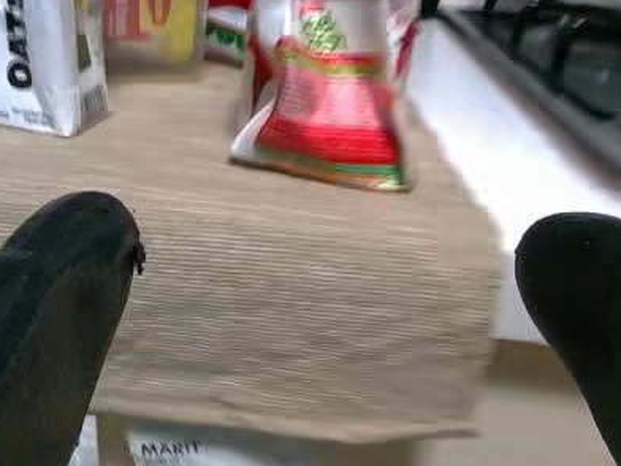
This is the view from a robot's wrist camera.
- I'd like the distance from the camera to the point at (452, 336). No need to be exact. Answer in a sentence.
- The distance from the camera to the point at (452, 336) is 22 cm.
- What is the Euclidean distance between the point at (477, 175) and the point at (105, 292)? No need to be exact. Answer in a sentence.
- The point at (477, 175) and the point at (105, 292) are 21 cm apart.
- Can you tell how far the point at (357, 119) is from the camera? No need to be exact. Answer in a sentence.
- Judging by eye, the point at (357, 119) is 23 cm from the camera.
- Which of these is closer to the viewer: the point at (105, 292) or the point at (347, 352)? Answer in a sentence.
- When the point at (105, 292) and the point at (347, 352) are compared by distance to the camera, the closer is the point at (105, 292).
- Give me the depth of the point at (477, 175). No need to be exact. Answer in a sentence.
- Measured from the camera, the point at (477, 175) is 27 cm away.
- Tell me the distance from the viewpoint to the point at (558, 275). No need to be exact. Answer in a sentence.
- The distance between the lens and the point at (558, 275) is 9 cm.
